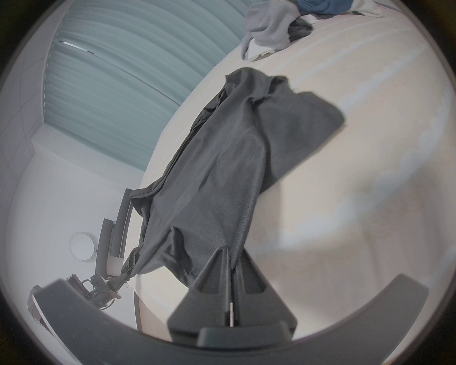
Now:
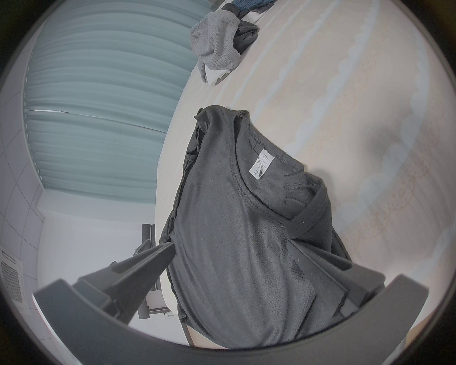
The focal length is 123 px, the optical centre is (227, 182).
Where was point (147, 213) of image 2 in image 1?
[133, 178]
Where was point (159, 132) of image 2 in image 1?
[172, 102]
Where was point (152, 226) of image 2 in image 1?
[134, 191]
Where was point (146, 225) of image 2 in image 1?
[129, 190]
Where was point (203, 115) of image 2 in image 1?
[236, 74]
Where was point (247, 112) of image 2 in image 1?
[287, 79]
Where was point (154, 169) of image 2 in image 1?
[155, 137]
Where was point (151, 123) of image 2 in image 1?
[169, 90]
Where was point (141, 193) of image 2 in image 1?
[135, 157]
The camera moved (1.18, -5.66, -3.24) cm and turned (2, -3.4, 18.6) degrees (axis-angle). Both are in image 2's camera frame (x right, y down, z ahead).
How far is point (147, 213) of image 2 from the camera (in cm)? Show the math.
In image 1: (133, 178)
Lens distortion: too large to triangulate
Depth by eye ≈ 216.9 cm
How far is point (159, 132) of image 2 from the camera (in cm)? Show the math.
In image 1: (172, 102)
Lens distortion: too large to triangulate
Depth by eye ≈ 137.4 cm
